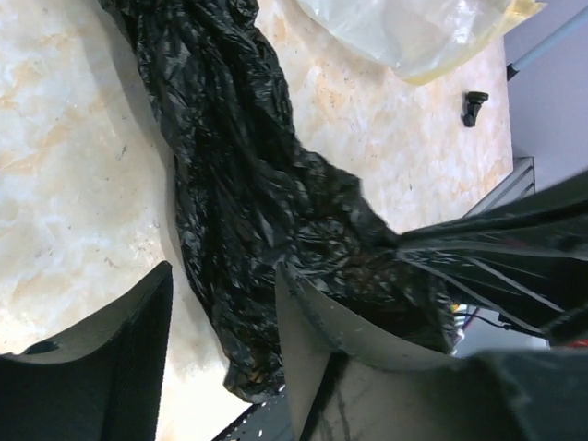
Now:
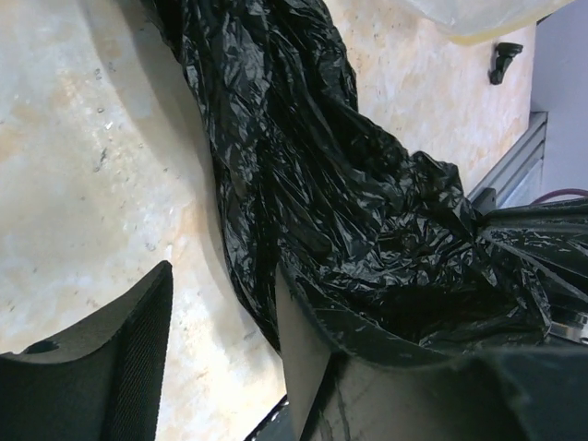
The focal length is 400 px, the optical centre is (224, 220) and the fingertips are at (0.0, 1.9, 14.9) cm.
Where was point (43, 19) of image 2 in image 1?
[90, 54]
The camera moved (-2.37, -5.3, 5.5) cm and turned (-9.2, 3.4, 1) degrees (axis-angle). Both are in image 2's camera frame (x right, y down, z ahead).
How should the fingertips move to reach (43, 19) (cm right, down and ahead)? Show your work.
In image 1: (90, 54)
Lens distortion: small
Corrected for the turn = (90, 54) rotated by (9.2, -3.4, -1) degrees = (46, -30)
Parallax in y = -30 - 19 = -49 px
Pixels from centre = -30 - 220 = -250 px
Depth = (focal length * move down - pixels from centre * move ahead) / parallax = (400 * (-5.3) - (-250) * 5.5) / (-49) = (-2120 - (-1375)) / (-49) = -745 / (-49) = 15.2 cm
Right of the camera = (x - centre x) * depth / focal length = (43 - 224) * 15.2 / 400 = -6.9 cm
Down from the camera = (y - centre y) * depth / focal length = (19 - 220) * 15.2 / 400 = -7.6 cm
From the fingertips = (right, down, depth) - fingertips = (-6.9, -7.6, 15.2) - (0.0, 1.9, 14.9) = (-6.9, -9.5, 0.3) cm
Between the fingers? no
